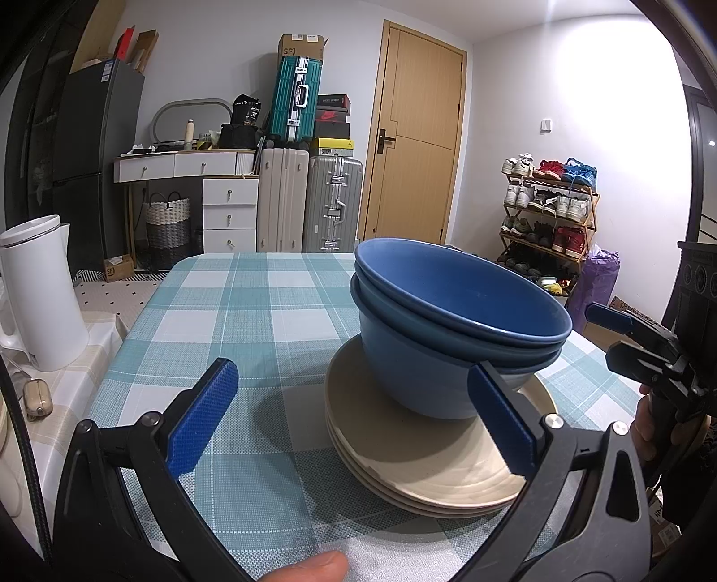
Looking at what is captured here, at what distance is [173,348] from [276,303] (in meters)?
0.196

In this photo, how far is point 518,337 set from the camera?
0.132 m

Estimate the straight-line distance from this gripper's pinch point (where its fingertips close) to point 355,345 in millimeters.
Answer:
148

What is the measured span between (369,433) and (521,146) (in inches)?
113.01

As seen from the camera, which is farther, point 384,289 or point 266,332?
point 266,332

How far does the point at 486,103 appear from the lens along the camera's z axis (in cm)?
238.4

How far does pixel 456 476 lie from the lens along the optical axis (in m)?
0.175

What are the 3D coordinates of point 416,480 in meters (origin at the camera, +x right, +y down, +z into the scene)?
(0.052, 0.157, 0.170)

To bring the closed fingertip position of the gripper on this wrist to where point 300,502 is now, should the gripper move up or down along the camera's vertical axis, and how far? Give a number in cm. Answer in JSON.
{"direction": "down", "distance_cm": 13.4}

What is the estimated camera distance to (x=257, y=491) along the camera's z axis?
0.158 metres

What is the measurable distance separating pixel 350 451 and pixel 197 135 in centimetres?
257.1

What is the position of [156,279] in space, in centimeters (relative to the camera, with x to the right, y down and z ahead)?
(-140.1, -0.9, 163.2)

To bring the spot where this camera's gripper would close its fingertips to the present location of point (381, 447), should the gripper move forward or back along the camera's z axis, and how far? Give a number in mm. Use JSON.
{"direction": "forward", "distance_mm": 69}

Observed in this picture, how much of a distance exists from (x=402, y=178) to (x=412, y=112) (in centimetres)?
76.0

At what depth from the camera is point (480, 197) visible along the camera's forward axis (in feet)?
8.820

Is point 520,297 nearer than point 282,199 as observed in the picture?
Yes

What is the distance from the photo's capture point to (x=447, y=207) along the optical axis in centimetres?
305.0

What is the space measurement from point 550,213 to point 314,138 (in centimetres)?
188.5

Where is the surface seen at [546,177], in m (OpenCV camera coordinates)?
(1.473, -0.773, 1.575)

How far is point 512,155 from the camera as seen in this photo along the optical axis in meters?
2.196

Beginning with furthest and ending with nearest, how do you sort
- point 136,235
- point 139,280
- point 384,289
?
point 136,235 > point 139,280 > point 384,289

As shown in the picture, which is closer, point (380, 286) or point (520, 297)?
point (380, 286)

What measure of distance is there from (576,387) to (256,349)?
0.476 metres

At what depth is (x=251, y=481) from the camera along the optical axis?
166mm

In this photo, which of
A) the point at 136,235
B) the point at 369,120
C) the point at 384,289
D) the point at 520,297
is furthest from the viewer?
the point at 369,120

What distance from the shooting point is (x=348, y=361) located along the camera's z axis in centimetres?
26.0

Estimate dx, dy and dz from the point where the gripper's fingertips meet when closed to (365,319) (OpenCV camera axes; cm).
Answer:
(1.0, -0.8, 6.0)
